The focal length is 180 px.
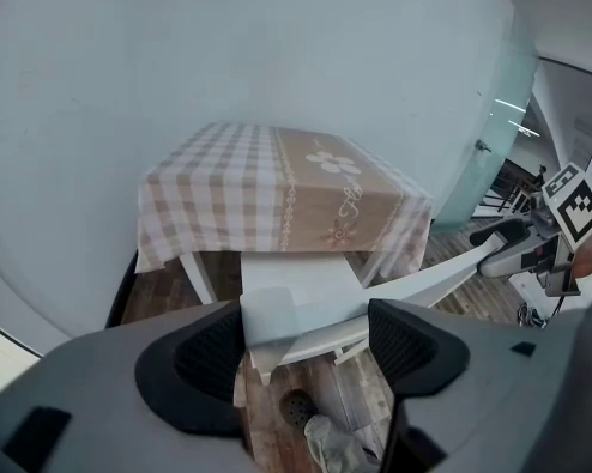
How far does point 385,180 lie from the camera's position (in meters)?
0.502

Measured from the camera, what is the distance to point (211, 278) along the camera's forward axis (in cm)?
99.7

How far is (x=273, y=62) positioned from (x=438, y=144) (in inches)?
51.62

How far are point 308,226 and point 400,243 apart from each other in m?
0.375

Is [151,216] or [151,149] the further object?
[151,149]

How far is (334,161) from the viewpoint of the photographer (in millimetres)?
547

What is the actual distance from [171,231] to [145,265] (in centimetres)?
12.2

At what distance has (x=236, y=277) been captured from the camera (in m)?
1.031

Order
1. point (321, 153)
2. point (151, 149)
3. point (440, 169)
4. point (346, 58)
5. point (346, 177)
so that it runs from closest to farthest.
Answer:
point (346, 177)
point (321, 153)
point (346, 58)
point (151, 149)
point (440, 169)

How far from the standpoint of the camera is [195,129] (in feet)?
2.555

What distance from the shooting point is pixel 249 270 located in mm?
540

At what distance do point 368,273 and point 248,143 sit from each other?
0.728m

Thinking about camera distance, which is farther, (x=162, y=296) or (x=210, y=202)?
(x=162, y=296)

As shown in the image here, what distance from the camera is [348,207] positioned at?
1.482ft

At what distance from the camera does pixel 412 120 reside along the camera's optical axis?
3.001ft

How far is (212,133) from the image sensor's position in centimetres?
58.3

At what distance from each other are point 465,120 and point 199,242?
193.7 cm

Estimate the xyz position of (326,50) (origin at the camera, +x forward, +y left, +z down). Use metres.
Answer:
(0.607, -0.136, -0.900)

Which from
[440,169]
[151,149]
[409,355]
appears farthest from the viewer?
[440,169]

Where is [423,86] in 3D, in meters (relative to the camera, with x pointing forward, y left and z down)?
(0.756, -0.808, -0.934)

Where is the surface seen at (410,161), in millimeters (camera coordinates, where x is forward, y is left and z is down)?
(1134, -859, -552)

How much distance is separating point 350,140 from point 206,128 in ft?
2.277
